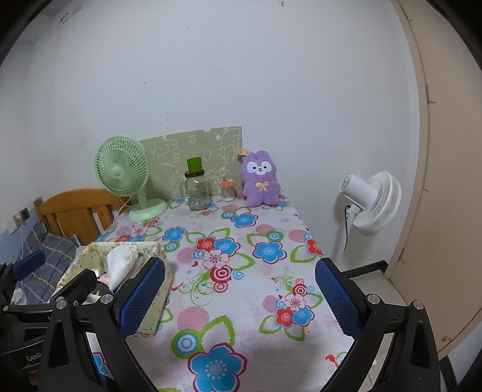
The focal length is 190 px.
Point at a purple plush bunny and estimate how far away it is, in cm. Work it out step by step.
Location: (261, 188)
Edge pixels: (243, 182), (276, 176)
Size in the image = √((276 − 243)² + (182 − 176)²) = 34 px
True size ≈ 12.1 cm
Distance = focal length × true size / size in the image = 190 × 12.1 / 34 = 67.6 cm
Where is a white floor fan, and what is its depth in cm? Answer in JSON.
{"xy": [375, 197], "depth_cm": 60.2}
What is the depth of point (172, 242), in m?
0.50
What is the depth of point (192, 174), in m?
0.62
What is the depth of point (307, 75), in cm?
59.2
